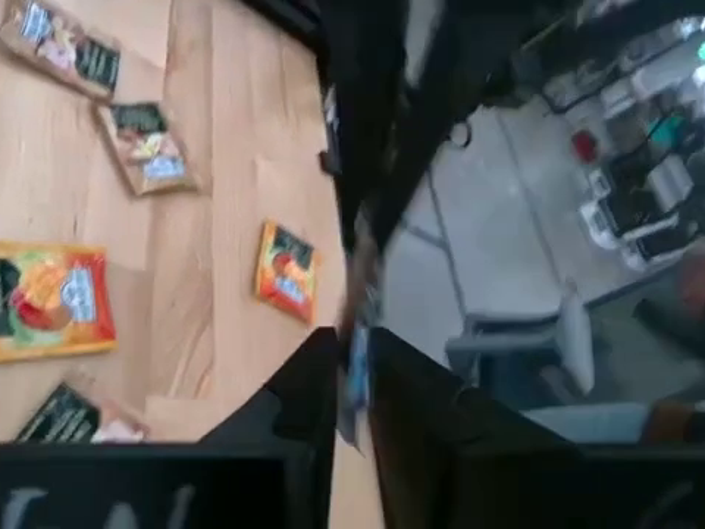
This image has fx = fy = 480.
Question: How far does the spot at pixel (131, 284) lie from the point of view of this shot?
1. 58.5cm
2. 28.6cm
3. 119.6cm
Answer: 2

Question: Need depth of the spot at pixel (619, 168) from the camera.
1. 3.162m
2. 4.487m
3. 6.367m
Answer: 2

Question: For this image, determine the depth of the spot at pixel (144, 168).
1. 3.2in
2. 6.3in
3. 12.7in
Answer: 3

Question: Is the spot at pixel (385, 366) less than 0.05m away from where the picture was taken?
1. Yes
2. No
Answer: 2

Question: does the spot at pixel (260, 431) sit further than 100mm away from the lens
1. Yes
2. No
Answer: 2

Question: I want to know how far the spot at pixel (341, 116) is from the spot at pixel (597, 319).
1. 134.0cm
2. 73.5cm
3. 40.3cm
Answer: 1

